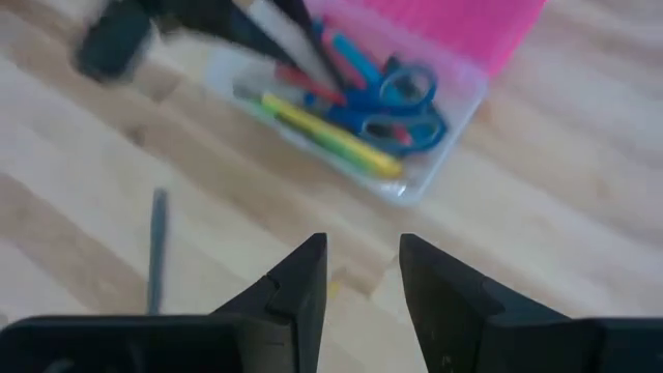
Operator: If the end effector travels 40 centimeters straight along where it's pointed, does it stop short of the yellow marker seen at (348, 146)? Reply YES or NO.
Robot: NO
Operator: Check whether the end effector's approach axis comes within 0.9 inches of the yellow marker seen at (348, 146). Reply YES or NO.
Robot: YES
